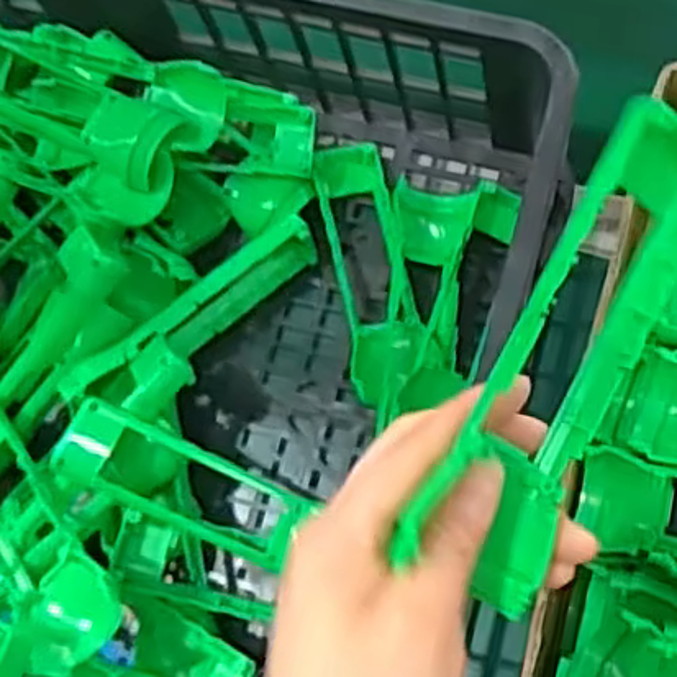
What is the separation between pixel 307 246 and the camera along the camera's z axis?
63.3cm

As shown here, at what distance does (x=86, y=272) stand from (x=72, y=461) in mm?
100

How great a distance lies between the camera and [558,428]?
32.0 centimetres

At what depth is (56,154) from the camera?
2.074 ft

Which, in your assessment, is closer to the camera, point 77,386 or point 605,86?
point 77,386

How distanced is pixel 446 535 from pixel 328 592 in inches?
1.54

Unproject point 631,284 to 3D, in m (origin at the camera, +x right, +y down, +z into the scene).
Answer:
(0.098, -0.018, 0.324)

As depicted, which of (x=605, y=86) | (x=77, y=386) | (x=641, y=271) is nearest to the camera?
(x=641, y=271)

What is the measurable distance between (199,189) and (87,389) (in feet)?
0.470

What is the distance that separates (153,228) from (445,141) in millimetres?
185

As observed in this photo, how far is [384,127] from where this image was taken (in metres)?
0.644

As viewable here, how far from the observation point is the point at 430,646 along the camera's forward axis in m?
0.285

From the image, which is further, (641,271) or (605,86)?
(605,86)

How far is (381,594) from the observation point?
0.290 metres

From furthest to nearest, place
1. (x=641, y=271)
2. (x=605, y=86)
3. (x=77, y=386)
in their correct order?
(x=605, y=86)
(x=77, y=386)
(x=641, y=271)

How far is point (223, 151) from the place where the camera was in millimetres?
640

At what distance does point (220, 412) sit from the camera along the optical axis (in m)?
0.622

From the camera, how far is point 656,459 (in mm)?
476

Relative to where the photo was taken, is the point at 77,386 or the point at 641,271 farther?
the point at 77,386

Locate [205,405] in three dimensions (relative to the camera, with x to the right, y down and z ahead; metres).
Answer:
(-0.076, 0.039, 0.624)

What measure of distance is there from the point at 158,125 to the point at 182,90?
0.095ft

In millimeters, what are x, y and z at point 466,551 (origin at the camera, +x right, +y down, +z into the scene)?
(39, 64, 304)

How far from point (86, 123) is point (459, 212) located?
0.220 m
